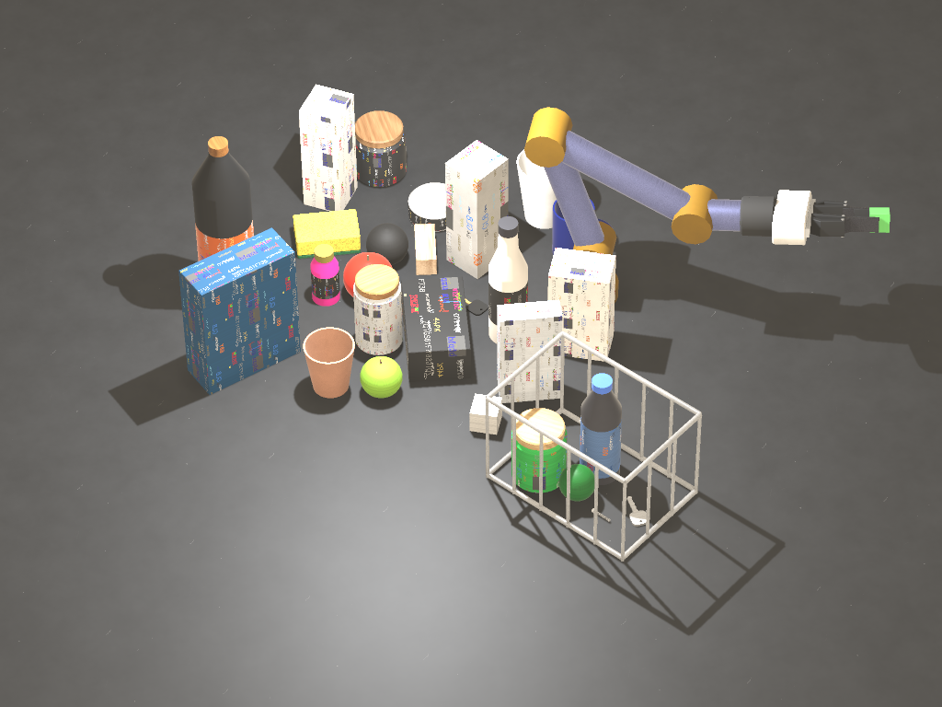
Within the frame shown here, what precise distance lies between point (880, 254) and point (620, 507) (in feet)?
2.24

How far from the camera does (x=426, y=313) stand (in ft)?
18.00

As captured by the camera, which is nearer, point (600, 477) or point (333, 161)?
point (600, 477)

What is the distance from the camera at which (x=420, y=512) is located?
17.335 ft

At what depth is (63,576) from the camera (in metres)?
5.20

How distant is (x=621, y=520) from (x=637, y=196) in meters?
0.49

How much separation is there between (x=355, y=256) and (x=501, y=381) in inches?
13.40

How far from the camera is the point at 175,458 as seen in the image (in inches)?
211.14

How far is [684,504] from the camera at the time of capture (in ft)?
17.34

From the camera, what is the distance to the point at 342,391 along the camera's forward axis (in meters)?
5.45

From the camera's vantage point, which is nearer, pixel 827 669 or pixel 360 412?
pixel 827 669

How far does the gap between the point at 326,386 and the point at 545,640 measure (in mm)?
577

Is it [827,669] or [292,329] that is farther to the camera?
[292,329]

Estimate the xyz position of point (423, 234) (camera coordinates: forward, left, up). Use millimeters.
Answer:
(5653, 74, 187)

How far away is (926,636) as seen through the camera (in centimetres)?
510.9

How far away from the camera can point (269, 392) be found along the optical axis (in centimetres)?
545.9

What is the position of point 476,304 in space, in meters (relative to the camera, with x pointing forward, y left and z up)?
(5.586, -0.008, 0.076)
